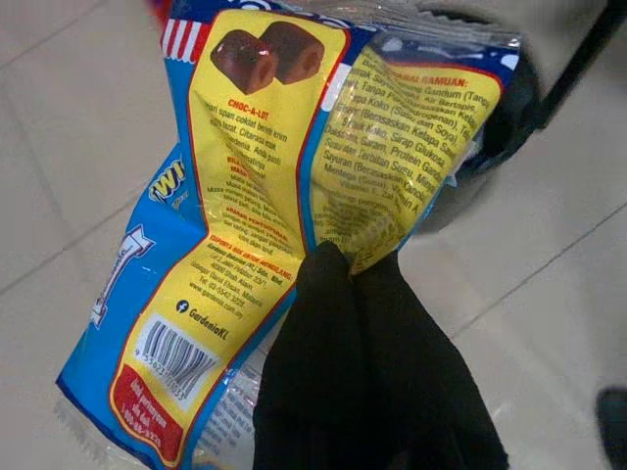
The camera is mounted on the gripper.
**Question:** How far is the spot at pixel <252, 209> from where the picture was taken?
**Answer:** The depth is 4.5 inches.

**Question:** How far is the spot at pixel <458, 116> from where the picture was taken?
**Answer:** The depth is 2.9 inches.

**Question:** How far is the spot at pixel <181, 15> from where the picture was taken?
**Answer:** The depth is 3.9 inches.

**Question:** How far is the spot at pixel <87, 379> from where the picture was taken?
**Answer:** The depth is 4.8 inches.

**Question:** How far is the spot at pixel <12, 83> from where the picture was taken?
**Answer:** The depth is 33.8 inches.

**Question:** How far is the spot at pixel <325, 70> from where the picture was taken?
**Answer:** The depth is 3.2 inches.

